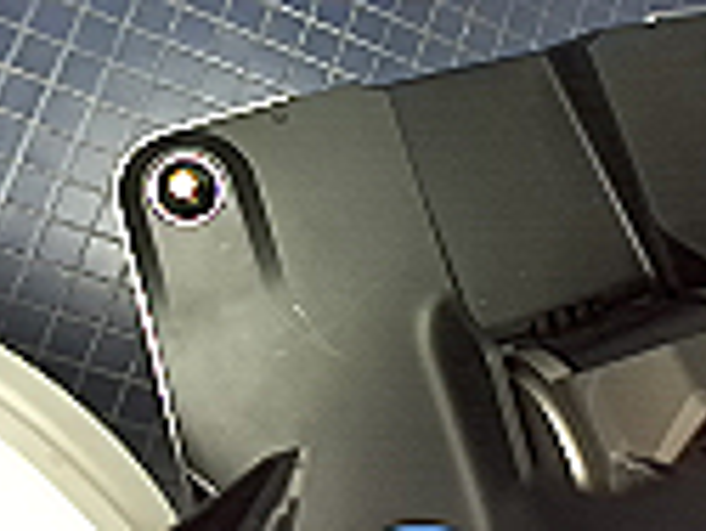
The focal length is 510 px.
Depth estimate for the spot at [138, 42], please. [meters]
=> Roughly 0.636 m.
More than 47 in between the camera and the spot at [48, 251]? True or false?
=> False
